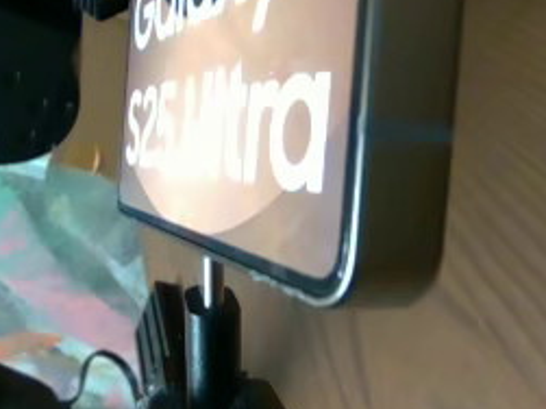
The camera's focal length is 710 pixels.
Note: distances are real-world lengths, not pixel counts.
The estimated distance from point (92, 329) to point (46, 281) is 10.9 cm.
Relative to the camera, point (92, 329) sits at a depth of 105.8 cm.
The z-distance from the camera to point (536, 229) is 25.3 cm.
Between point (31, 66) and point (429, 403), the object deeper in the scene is point (429, 403).
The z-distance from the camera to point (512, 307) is 25.5 cm.
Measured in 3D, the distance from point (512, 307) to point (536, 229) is 2.8 cm.
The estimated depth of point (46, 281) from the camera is 100.4 cm.
